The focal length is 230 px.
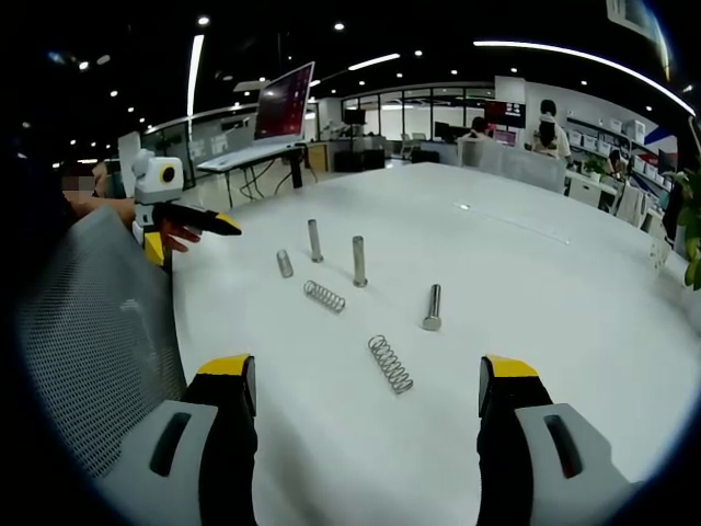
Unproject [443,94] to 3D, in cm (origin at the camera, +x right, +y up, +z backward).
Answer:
(185.4, 363.2, -392.0)

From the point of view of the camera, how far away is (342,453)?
10.8 cm

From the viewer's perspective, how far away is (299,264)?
310mm

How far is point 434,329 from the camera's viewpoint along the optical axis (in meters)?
0.197

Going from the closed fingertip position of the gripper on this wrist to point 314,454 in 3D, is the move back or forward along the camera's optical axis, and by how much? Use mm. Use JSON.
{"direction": "back", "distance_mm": 19}

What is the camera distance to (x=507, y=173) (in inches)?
36.06

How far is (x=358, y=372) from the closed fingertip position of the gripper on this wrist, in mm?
46

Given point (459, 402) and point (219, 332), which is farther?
point (219, 332)

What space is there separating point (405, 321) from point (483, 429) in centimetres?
14.7

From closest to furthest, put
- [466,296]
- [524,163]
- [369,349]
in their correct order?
[369,349] < [466,296] < [524,163]

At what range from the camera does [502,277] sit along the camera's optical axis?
25.4 cm

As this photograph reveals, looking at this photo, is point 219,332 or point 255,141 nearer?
point 219,332

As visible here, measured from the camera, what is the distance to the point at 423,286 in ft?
0.829

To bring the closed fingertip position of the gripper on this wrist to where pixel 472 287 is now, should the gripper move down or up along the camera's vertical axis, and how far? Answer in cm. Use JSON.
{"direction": "up", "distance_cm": 3.0}

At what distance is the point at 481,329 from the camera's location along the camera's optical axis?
0.188 meters

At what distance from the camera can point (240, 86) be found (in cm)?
352.1

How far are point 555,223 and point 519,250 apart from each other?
25.3cm

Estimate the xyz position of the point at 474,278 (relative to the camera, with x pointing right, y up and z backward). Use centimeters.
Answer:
(14.1, -2.3, -25.7)

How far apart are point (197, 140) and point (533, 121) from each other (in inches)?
257.62

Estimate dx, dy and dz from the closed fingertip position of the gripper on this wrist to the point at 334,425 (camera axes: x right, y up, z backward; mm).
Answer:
(-20, -49, 0)

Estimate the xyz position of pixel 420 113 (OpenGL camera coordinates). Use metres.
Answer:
(1.427, 3.408, -4.503)

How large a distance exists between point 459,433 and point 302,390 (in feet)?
0.382

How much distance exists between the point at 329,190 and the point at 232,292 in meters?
0.493

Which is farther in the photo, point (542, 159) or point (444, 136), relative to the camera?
point (444, 136)

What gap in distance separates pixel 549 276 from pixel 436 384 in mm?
239

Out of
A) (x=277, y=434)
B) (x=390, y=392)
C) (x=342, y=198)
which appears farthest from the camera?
(x=342, y=198)

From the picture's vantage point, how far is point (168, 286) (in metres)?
0.280
